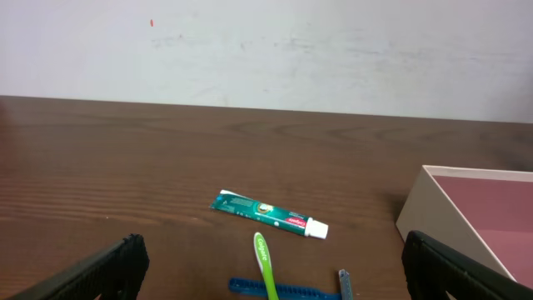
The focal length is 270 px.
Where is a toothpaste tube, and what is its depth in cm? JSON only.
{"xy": [231, 203], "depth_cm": 33.4}
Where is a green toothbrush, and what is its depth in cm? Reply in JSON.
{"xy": [260, 242], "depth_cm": 28.0}
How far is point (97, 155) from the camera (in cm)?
41.8
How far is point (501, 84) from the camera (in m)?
0.604
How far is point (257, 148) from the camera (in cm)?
47.1
